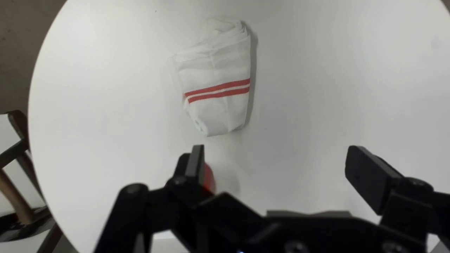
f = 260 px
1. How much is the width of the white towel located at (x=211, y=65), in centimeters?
About 14.6 cm.
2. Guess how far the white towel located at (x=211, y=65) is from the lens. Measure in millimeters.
Around 456 mm.
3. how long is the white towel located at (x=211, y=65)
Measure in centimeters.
Looks like 20.7 cm.
